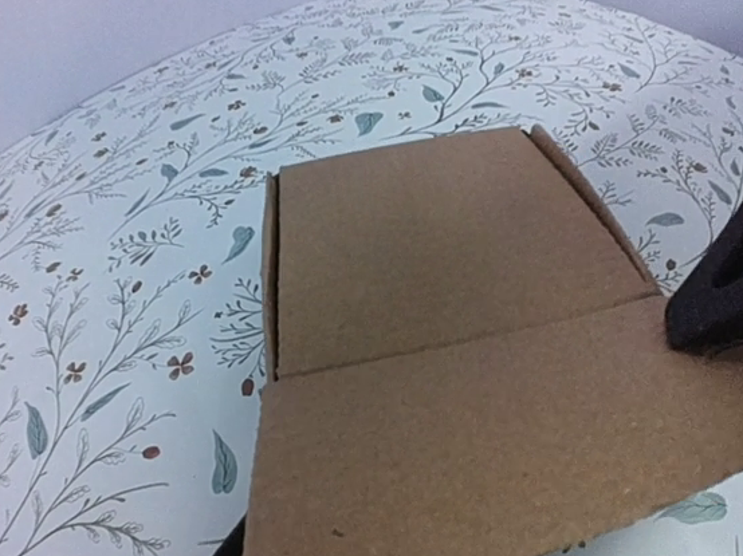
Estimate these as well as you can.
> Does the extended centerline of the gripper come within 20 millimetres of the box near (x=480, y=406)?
No
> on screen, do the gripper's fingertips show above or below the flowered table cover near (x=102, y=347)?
The gripper's fingertips appear below the flowered table cover near (x=102, y=347) in the camera image.
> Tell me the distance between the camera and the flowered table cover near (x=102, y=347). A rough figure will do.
It's 202 millimetres away.
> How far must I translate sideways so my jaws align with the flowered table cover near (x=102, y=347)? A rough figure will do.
132 millimetres left to line up with the flowered table cover near (x=102, y=347).
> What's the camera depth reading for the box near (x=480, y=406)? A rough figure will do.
Depth: 83 millimetres.
